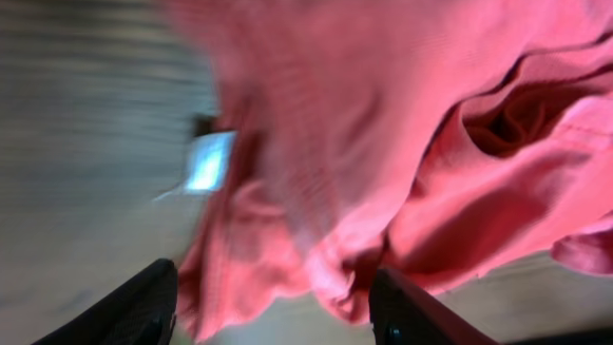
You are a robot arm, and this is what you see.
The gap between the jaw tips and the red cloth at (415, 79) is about 0.064 m.
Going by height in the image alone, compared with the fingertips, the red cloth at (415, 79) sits higher.
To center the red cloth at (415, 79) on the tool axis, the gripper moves 0.034 m to the right and 0.053 m up.
